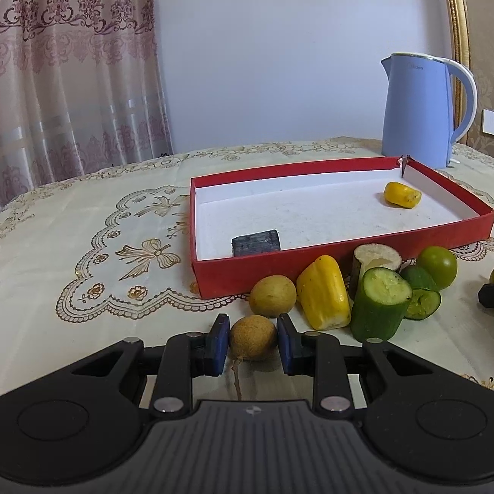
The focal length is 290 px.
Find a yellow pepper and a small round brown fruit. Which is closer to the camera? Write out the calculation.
Yellow pepper: at (321, 288), depth ≈ 17.0 cm
Small round brown fruit: at (251, 333), depth ≈ 13.7 cm
Depths: 13.7 < 17.0
Closer: small round brown fruit
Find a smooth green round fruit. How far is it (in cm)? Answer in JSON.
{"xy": [439, 261], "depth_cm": 17.8}
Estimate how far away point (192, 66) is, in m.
1.06
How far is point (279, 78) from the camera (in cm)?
104.4
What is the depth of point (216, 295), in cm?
20.2
